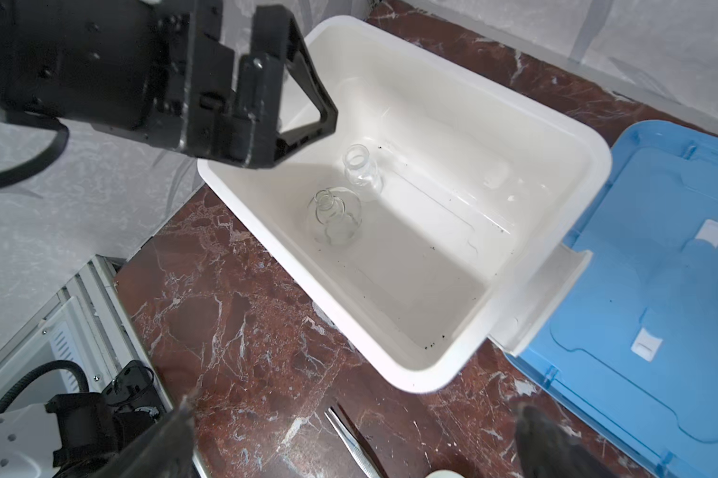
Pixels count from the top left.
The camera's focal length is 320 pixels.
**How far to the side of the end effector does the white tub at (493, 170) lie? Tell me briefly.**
For the white tub: 6.3 in to the right.

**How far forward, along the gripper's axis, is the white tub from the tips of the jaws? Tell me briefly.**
About 11.0 in.

